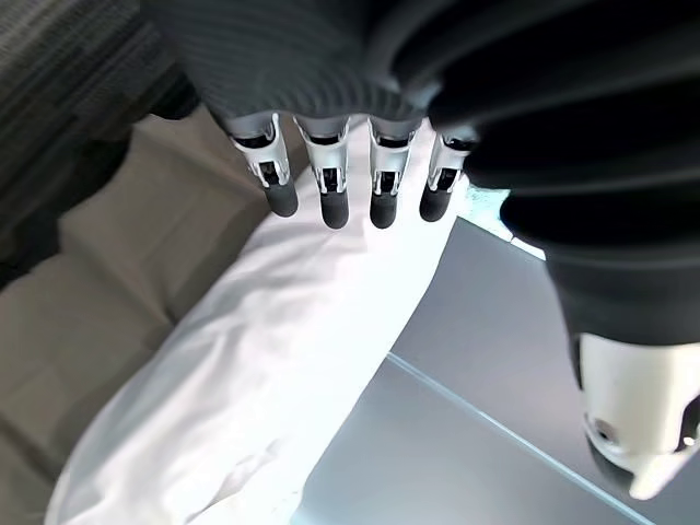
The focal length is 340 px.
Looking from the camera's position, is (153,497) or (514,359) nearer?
(153,497)

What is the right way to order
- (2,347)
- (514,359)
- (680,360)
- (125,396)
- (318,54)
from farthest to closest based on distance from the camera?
(514,359), (2,347), (125,396), (680,360), (318,54)

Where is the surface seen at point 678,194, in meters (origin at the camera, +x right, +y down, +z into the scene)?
(0.056, -0.015, 0.060)

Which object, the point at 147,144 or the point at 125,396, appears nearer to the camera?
the point at 125,396

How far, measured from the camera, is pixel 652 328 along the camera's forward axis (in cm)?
8.5

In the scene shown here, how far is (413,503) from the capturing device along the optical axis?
3.075 ft

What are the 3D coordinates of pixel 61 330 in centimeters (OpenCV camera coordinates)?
(-32.6, 5.4, 37.8)

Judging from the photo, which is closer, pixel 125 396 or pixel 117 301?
pixel 125 396

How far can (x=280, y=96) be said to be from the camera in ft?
0.243

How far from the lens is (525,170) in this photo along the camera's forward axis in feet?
0.218

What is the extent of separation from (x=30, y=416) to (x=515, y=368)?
43.64 inches

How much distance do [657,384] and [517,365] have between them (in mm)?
1087

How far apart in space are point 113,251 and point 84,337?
0.099 meters

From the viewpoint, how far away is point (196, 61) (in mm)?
68

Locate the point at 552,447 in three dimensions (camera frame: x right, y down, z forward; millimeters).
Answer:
(563, 478, 991)

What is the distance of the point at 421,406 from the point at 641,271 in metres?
1.009

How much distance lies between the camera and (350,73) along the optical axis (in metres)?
0.066

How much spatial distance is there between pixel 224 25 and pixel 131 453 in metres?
0.380

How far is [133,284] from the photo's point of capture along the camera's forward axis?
1.259 feet

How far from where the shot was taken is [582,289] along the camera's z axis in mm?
85

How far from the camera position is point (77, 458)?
304mm

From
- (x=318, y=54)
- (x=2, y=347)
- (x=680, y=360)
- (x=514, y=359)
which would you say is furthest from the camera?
(x=514, y=359)

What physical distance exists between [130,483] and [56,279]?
24.1cm
